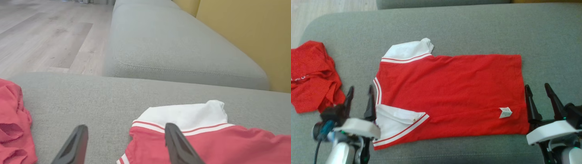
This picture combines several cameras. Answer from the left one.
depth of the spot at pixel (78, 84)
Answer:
approx. 0.395 meters
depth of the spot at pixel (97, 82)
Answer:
approx. 0.419 meters
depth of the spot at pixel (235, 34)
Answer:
approx. 1.036 meters
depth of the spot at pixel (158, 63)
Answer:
approx. 0.630 meters
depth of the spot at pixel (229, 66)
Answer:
approx. 0.684 meters
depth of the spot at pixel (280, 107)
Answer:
approx. 0.409 meters
